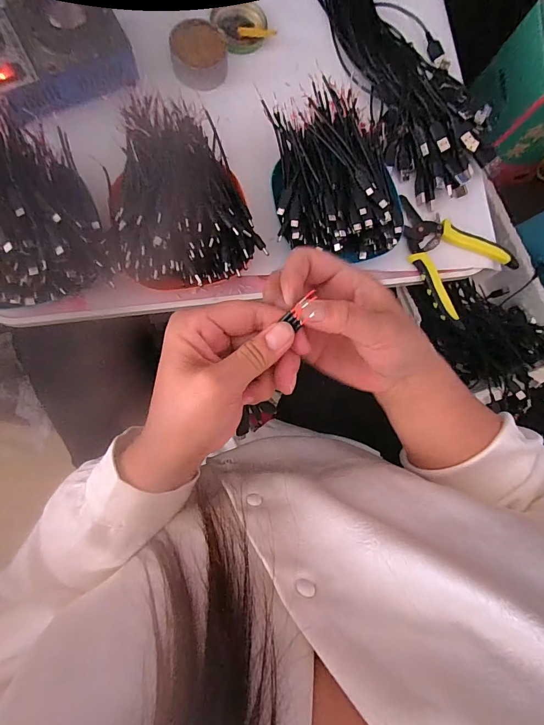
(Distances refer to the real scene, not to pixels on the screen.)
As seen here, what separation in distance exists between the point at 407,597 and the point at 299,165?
0.375m

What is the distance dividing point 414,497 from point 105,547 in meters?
0.210

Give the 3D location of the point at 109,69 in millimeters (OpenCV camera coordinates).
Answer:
(-170, -307, 383)

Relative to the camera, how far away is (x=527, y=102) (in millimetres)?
599

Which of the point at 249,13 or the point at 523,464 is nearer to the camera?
the point at 523,464

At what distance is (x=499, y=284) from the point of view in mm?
735

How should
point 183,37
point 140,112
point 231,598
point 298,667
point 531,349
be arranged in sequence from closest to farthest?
point 298,667 → point 231,598 → point 140,112 → point 183,37 → point 531,349

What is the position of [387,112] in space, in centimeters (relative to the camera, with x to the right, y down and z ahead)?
(13.6, -29.4, 43.1)

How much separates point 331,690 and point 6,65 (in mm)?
562

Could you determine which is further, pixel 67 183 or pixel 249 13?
pixel 249 13

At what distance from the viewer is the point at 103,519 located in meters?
0.234

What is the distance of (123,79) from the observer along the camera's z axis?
0.388 m

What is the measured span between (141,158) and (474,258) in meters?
0.381

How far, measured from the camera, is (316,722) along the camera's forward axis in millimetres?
157

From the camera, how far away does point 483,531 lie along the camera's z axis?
0.231 meters

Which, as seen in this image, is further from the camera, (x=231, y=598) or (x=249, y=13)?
(x=249, y=13)

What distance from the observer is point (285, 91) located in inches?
17.36

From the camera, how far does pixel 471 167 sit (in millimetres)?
438

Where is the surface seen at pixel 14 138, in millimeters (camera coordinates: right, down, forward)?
(-234, -204, 333)

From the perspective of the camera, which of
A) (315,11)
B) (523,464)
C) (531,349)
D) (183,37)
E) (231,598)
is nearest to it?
(231,598)

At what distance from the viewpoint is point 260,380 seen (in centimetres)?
23.4

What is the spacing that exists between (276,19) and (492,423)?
0.514 m

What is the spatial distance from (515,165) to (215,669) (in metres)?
0.916
